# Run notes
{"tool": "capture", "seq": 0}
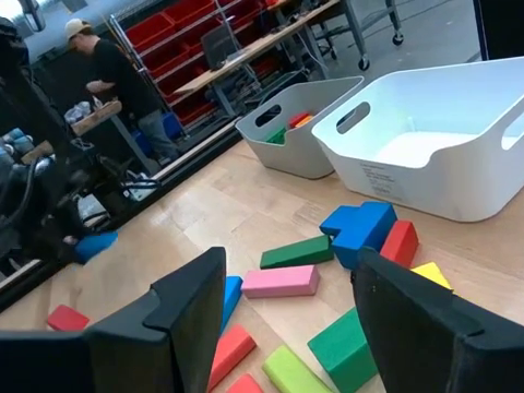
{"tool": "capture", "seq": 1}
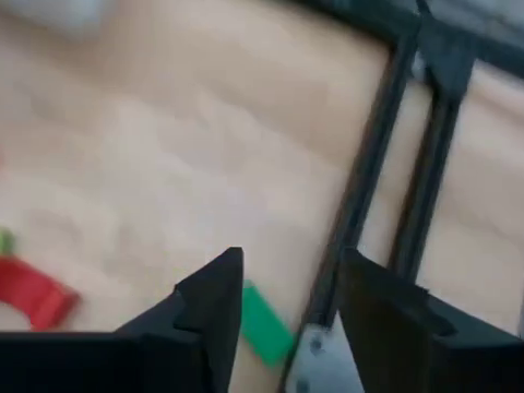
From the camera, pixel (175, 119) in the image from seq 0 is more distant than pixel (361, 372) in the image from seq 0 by 3.0 meters.
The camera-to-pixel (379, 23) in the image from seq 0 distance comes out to 4.2 meters.
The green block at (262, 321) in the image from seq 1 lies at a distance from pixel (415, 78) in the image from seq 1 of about 0.3 meters.
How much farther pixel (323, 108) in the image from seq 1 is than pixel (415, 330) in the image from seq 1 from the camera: 0.3 meters.
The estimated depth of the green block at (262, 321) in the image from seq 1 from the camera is 0.3 meters.
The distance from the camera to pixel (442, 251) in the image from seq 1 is 0.3 meters.
